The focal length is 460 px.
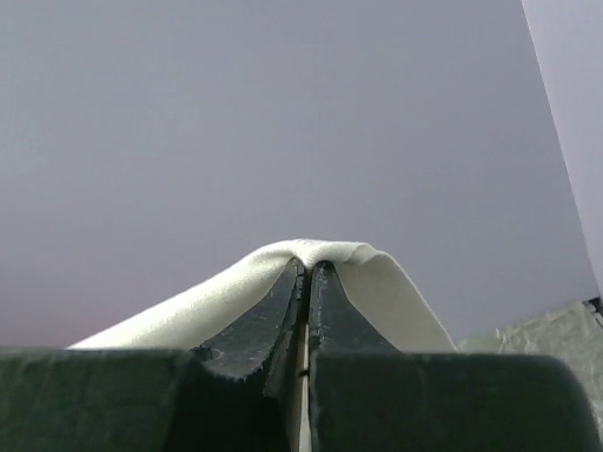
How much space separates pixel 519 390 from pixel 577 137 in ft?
2.400

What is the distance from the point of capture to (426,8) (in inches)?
24.99

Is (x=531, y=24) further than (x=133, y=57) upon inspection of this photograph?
No

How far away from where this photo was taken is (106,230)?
84.8cm

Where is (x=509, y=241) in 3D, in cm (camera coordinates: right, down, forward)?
(37.0, 2.8, 80.5)

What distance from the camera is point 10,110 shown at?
0.749 metres

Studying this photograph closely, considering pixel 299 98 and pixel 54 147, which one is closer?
pixel 299 98

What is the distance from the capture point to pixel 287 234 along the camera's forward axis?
2.717 feet

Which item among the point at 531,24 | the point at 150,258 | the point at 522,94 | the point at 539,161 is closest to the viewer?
the point at 531,24

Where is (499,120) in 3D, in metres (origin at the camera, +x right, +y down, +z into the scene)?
(0.312, -0.166, 0.706)

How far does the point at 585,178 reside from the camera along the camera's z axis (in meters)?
0.673

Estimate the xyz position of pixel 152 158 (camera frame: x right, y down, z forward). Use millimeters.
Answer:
(-245, -112, 775)

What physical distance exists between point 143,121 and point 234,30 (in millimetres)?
210

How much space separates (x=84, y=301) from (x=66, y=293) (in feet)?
0.118

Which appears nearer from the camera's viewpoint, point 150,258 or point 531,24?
point 531,24

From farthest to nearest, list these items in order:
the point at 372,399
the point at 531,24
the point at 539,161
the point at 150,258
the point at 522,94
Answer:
the point at 150,258 > the point at 539,161 > the point at 522,94 > the point at 531,24 > the point at 372,399

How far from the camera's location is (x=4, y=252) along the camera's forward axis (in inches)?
34.91

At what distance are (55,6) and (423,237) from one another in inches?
26.51

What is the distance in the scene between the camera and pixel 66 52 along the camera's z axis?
697 mm

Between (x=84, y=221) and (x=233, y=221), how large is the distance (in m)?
0.268

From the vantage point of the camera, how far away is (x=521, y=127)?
708mm

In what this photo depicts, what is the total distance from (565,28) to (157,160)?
0.624 m

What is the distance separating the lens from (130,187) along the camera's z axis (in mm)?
804
